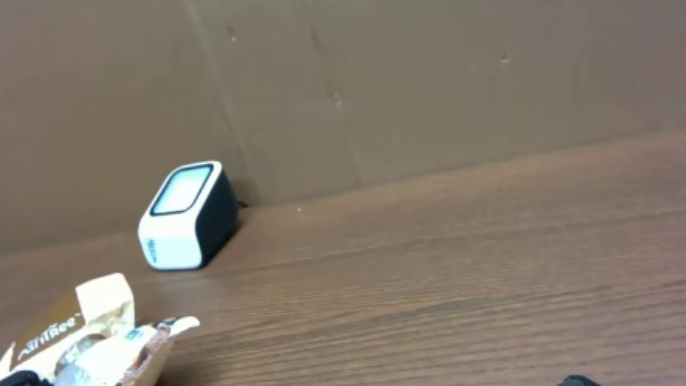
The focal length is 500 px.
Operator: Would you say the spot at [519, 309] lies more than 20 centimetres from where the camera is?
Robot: yes
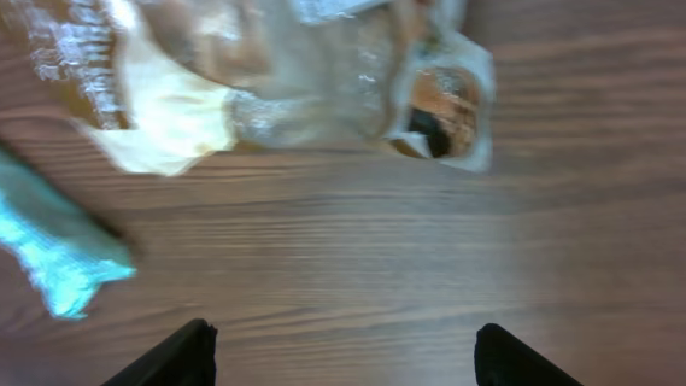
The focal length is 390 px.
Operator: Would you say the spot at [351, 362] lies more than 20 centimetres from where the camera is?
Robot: yes
